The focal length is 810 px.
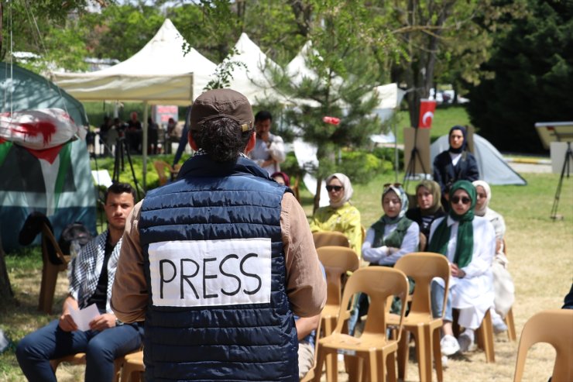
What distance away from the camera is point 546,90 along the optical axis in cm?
3225

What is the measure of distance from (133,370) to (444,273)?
8.09 ft

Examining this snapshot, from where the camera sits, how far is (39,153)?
8.02 m

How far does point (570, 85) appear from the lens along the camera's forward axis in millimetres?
31672

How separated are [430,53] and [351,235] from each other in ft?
61.6

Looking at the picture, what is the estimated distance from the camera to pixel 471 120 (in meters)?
37.8

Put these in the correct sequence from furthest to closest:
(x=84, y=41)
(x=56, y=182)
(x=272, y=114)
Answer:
1. (x=84, y=41)
2. (x=272, y=114)
3. (x=56, y=182)

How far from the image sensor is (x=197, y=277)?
7.93 feet

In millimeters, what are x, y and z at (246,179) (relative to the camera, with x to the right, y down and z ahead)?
(-121, -35, 2457)

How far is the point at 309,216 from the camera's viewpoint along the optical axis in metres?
14.0

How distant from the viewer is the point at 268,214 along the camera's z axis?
7.86ft

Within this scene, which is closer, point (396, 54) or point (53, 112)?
point (53, 112)

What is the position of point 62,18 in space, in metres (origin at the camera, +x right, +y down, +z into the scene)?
(-1.90, -1.46, 6.86)

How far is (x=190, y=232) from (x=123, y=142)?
1088 cm

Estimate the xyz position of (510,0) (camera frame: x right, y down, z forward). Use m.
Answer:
(8.27, -7.03, 29.89)

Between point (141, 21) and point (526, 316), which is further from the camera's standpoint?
point (141, 21)

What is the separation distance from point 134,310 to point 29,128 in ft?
18.0

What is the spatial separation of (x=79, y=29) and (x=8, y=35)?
912 cm

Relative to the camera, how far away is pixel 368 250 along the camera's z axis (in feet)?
21.9

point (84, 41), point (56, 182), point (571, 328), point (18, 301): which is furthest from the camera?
point (84, 41)

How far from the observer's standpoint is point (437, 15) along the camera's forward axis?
2364cm

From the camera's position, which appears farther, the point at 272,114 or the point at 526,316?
the point at 272,114

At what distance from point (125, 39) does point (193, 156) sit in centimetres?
2287
